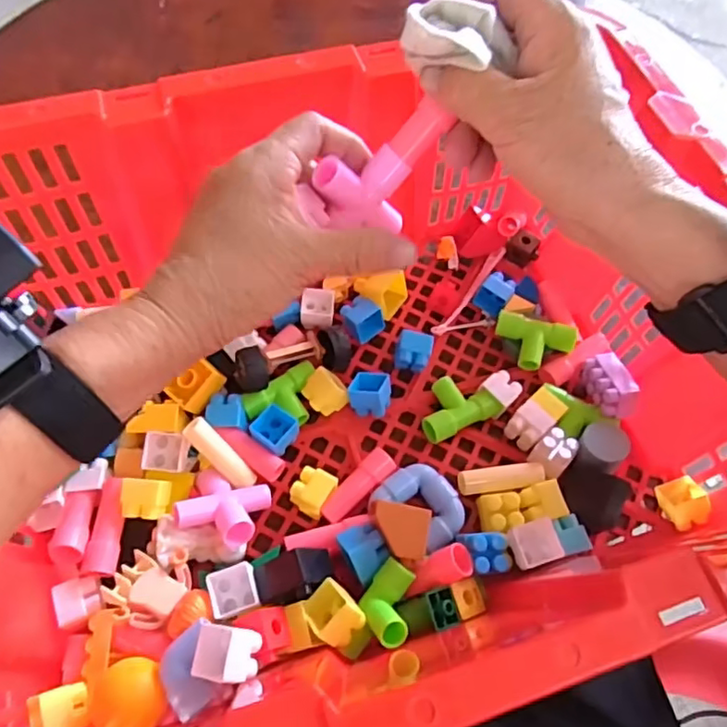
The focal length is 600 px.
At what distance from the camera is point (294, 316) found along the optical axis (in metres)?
0.439

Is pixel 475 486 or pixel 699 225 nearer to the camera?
pixel 699 225

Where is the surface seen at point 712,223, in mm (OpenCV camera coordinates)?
(128, -51, 220)

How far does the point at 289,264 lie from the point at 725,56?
60.98 inches

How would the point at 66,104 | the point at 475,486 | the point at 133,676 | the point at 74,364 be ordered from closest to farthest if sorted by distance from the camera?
the point at 74,364 → the point at 133,676 → the point at 66,104 → the point at 475,486

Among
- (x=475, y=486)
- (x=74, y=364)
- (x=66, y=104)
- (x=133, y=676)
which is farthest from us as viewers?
(x=475, y=486)

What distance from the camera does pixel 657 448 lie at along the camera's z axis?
41.0 cm

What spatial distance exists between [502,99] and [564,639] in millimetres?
206

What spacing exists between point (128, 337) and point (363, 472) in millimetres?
199

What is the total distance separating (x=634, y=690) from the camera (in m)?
0.403

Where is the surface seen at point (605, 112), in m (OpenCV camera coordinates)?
(0.093, -0.096, 0.230)

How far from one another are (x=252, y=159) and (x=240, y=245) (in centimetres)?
4.0

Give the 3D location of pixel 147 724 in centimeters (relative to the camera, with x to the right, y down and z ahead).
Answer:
(-10.5, 17.6, 29.2)

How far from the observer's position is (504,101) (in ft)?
0.779

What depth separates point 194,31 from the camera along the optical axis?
0.645 metres

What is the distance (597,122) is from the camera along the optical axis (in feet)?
0.749

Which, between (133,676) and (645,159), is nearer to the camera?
(645,159)

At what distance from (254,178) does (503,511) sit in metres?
0.247

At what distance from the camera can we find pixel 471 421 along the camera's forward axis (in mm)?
410

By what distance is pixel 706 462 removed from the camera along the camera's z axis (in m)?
0.385

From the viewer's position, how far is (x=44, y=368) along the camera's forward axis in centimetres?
20.2

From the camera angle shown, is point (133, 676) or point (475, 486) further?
point (475, 486)

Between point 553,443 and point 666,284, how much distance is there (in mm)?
177
